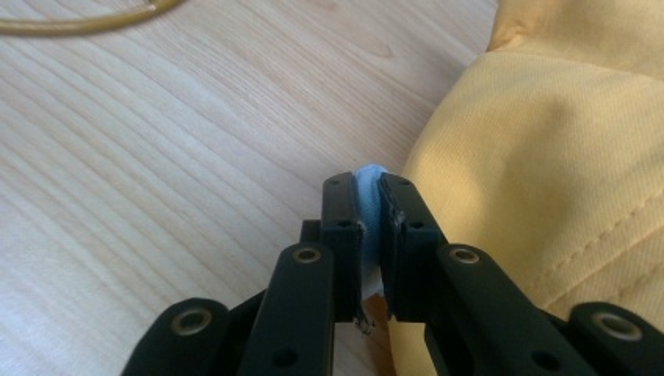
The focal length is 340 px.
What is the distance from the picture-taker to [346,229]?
78mm

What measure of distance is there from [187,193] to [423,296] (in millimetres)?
96

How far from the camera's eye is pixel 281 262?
0.07 m

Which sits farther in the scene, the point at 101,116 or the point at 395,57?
the point at 395,57

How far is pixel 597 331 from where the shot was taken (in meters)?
0.05

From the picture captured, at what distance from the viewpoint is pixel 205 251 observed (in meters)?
0.13

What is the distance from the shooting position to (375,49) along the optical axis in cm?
19.3

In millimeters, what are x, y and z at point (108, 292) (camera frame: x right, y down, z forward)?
(-74, 35, 112)

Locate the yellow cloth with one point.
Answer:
[548,157]

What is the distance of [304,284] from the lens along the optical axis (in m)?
0.06

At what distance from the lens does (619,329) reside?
0.182ft

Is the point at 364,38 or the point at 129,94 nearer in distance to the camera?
the point at 129,94

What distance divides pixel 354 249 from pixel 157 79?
121 millimetres

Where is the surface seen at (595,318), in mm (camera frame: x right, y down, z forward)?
(44, 22, 56)

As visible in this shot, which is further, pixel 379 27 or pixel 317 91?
pixel 379 27

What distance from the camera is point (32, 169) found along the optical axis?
0.389 feet

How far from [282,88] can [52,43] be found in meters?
0.10

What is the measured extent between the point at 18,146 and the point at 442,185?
0.15m
